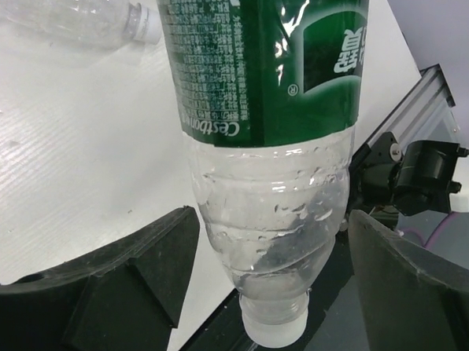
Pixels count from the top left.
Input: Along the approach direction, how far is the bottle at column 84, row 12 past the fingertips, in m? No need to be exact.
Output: 0.20
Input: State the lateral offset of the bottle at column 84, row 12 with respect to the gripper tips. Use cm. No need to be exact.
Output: 16 left
